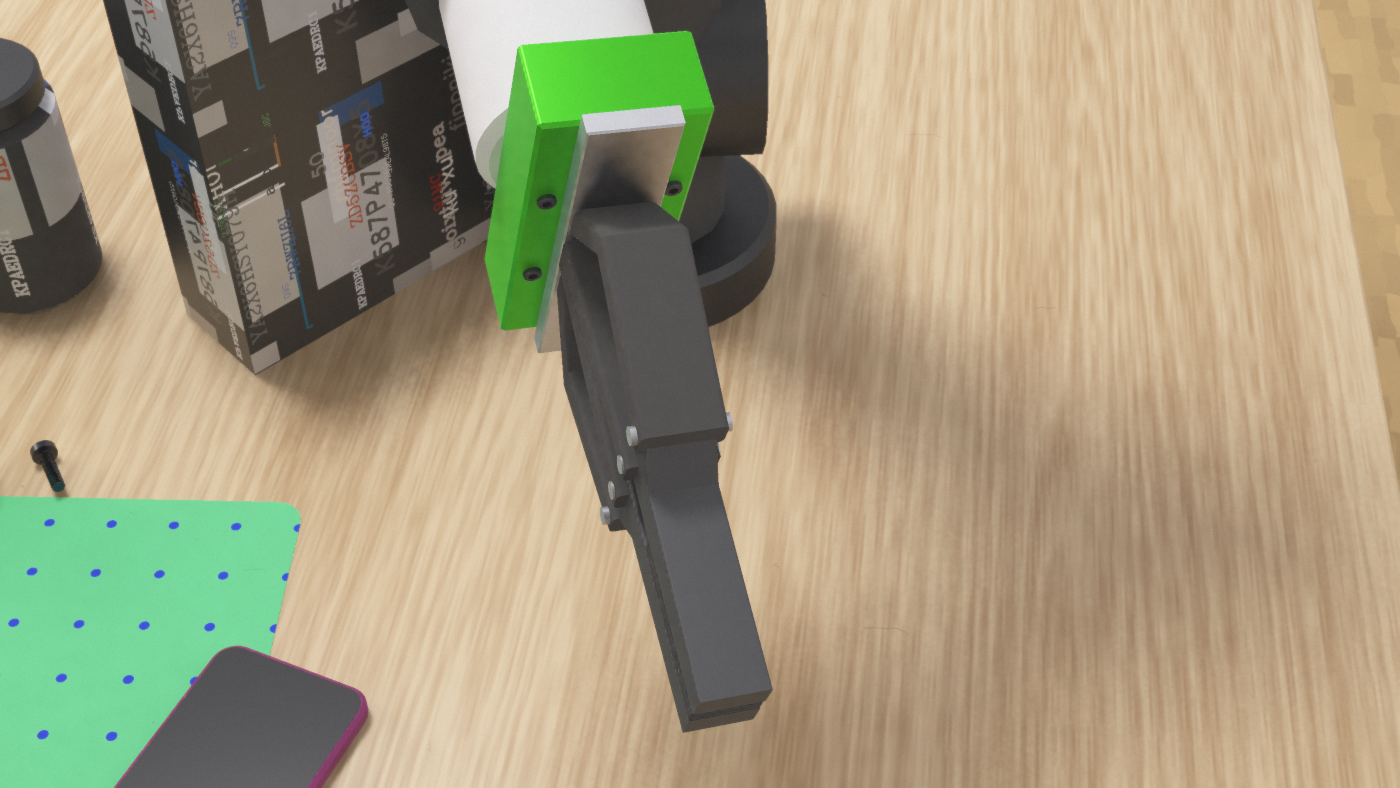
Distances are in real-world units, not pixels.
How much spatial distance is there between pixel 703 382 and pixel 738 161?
0.509 meters

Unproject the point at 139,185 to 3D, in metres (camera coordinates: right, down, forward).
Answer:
(-0.292, -0.108, 0.964)

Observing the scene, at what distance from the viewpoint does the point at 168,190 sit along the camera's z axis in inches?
32.48

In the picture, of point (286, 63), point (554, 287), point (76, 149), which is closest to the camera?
point (554, 287)

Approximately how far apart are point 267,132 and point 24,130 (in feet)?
0.405

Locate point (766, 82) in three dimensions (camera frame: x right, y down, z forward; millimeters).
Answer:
(29, -134, 799)

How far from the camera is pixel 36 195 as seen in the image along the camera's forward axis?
84.8cm

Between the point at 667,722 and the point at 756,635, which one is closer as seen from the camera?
the point at 756,635

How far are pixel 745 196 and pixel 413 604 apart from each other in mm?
267

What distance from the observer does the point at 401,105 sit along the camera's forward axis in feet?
2.755

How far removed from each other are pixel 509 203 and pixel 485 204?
44.9 cm

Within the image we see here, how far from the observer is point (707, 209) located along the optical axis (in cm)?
87.3

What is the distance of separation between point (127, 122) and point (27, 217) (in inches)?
6.44

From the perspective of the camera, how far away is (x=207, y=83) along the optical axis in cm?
75.5

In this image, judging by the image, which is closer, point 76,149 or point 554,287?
point 554,287

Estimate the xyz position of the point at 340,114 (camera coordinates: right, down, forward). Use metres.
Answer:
(-0.158, -0.123, 0.816)

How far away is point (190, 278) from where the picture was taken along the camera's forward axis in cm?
86.3

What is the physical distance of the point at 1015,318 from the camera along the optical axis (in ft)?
2.933

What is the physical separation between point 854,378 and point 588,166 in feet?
1.449

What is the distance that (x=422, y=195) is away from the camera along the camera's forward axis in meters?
0.881

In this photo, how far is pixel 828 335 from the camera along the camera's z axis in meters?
0.886

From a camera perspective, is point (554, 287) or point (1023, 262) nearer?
point (554, 287)

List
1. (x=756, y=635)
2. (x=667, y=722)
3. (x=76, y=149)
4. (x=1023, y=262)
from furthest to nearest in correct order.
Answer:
(x=76, y=149) → (x=1023, y=262) → (x=667, y=722) → (x=756, y=635)
